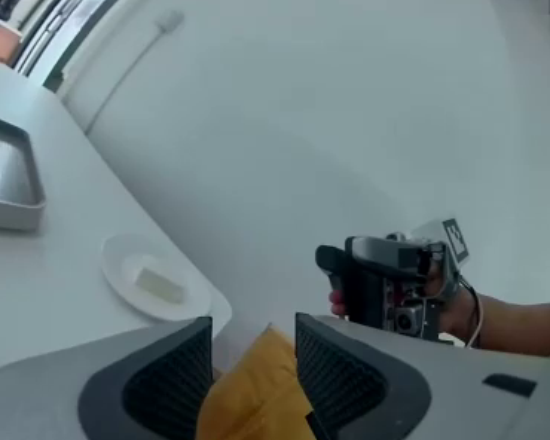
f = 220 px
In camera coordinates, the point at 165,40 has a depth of 62.2 centimeters.
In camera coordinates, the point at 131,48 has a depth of 64.1 centimeters.
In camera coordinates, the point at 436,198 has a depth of 50.7 centimeters.
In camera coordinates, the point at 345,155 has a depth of 54.1 centimeters.
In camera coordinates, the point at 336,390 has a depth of 8.0 centimeters.
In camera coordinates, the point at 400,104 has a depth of 52.0 centimeters.
